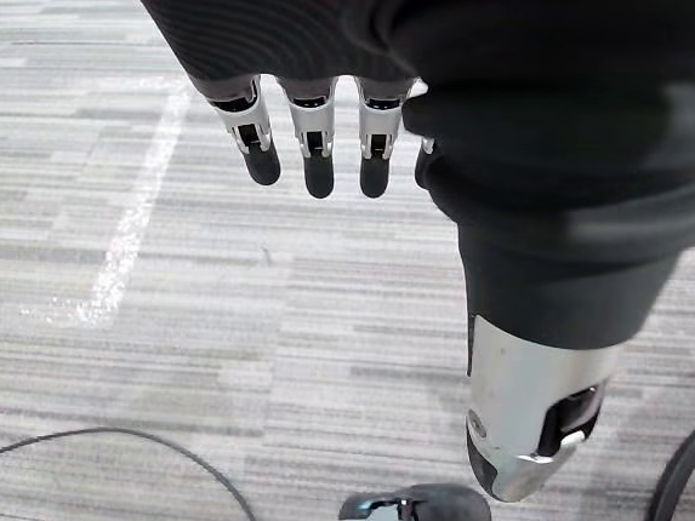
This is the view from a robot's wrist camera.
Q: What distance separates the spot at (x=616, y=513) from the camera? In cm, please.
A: 43.4 centimeters
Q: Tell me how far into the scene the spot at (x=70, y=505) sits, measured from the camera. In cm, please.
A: 46.9 centimeters
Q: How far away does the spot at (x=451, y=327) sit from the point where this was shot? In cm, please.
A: 56.0 centimeters
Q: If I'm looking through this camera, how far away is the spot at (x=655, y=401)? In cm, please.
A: 49.2 centimeters
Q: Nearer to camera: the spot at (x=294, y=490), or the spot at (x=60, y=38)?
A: the spot at (x=294, y=490)
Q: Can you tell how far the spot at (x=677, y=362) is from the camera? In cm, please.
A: 51.6 centimeters
